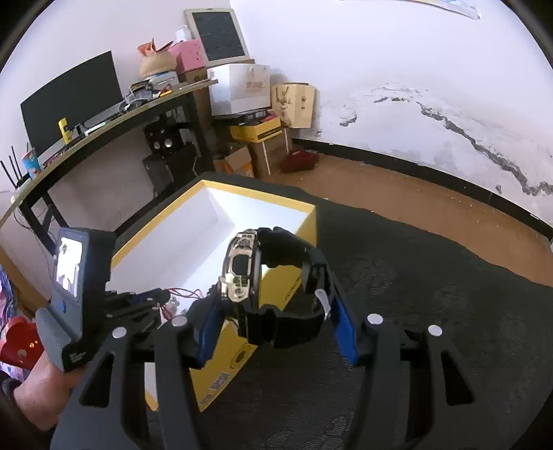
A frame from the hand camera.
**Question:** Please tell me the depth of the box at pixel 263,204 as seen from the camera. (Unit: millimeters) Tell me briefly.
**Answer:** The depth is 333 millimetres.

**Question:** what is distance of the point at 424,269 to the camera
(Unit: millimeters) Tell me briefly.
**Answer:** Roughly 292 millimetres from the viewpoint.

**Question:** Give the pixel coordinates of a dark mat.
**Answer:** 432,312

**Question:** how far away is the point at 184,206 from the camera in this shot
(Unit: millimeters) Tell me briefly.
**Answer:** 369 millimetres, roughly.

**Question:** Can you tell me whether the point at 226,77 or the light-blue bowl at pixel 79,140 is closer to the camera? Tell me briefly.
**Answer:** I don't see the light-blue bowl anywhere in the frame.

